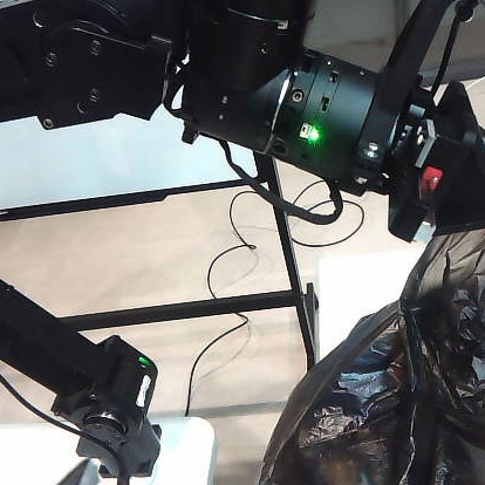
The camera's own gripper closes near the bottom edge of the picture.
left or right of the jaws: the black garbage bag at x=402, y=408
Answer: Right, as far as I can tell.
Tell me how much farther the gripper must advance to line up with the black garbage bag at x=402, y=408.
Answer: The black garbage bag at x=402, y=408: 18.2 centimeters.
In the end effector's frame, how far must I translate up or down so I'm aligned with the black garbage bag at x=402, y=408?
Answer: You'd move 17.1 centimeters down.
